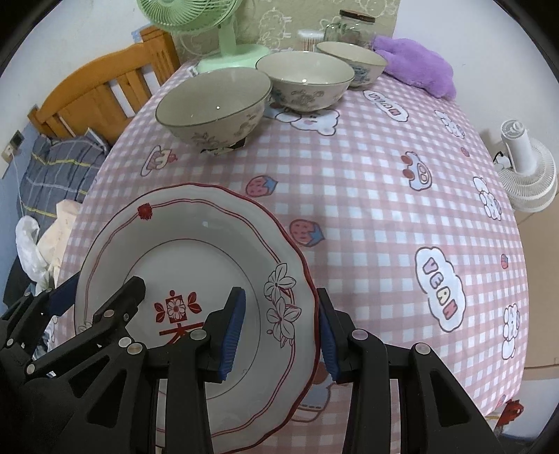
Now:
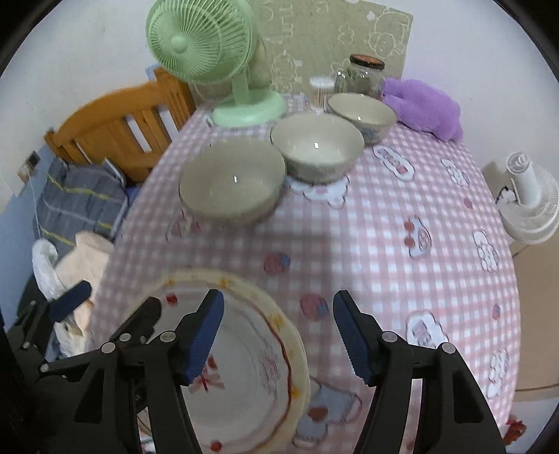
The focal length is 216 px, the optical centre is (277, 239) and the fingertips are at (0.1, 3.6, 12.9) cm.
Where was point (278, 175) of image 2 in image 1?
[262, 91]
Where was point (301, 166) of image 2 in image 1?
[288, 87]
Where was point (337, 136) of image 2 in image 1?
[326, 70]
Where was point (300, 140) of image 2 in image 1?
[287, 70]
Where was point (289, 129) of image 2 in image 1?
[276, 60]
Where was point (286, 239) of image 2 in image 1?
[271, 162]
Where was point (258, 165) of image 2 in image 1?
[241, 89]
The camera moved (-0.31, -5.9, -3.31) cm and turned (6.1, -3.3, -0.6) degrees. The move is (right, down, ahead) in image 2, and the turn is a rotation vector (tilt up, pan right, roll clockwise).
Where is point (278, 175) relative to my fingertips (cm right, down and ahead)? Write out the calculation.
Same point in image 1: (262, 91)
Lens distortion: too large to triangulate
Estimated depth ≈ 23.0 cm
Right of the camera ≈ 0.0 cm
Down from the camera ≈ -7.0 cm
From the fingertips = (right, down, depth) - fingertips = (0.0, -7.0, 23.0) - (0.1, 3.6, 12.9) = (-0.1, -10.6, 10.1) cm
Is that point where the fingertips would close? no
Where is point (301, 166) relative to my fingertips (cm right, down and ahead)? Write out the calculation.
Same point in image 1: (288, 87)
Lens distortion: too large to triangulate
Estimated depth ≈ 24.1 cm
Right of the camera ≈ 2.8 cm
Down from the camera ≈ -8.6 cm
From the fingertips = (right, down, depth) - fingertips = (2.8, -8.6, 24.1) - (0.1, 3.6, 12.9) = (2.7, -12.2, 11.2) cm
Is that point where the fingertips would close? no
